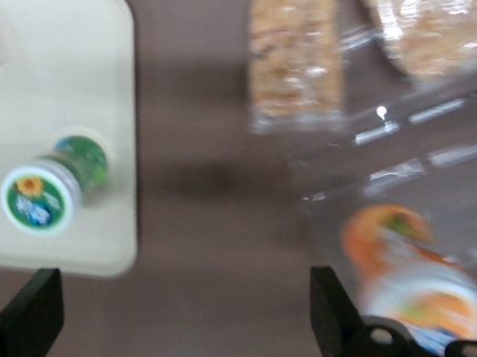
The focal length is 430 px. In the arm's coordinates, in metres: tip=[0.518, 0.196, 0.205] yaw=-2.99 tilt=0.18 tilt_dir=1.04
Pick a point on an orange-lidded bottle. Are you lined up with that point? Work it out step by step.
Orange-lidded bottle: at (418, 286)
Going straight down, the gripper lands at: (235, 120)
Error right in the picture: about 0.098 m
Error up in the picture: about -0.035 m
Picture right, in the arm's axes = (cos(yaw), sin(yaw)) = (cos(-2.99), sin(-2.99)) = (-0.989, -0.151)
Picture up, in the arm's axes = (-sin(yaw), cos(yaw)) = (0.151, -0.989)
Move = error right * picture right + error up * picture up = 0.098 * (-0.989, -0.151) + (-0.035) * (0.151, -0.989) = (-0.102, 0.020) m
Goal = tip + move = (0.518, 0.196) + (-0.102, 0.020) = (0.416, 0.216) m
Length of the move = sqrt((-0.102)^2 + 0.020^2) = 0.104 m
Lined up (within 0.02 m)? 0.104 >= 0.02, so no
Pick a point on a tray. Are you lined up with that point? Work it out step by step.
Tray: at (55, 45)
Going straight down, the gripper lands at: (235, 120)
Error right in the picture: about -0.149 m
Error up in the picture: about 0.065 m
Picture right, in the arm's axes = (cos(yaw), sin(yaw)) = (cos(-2.99), sin(-2.99)) = (-0.989, -0.151)
Picture up, in the arm's axes = (-sin(yaw), cos(yaw)) = (0.151, -0.989)
Move = error right * picture right + error up * picture up = -0.149 * (-0.989, -0.151) + 0.065 * (0.151, -0.989) = (0.157, -0.042) m
Goal = tip + move = (0.518, 0.196) + (0.157, -0.042) = (0.675, 0.154) m
Length of the move = sqrt(0.157^2 + (-0.042)^2) = 0.163 m
Lined up (within 0.02 m)? 0.163 >= 0.02, so no
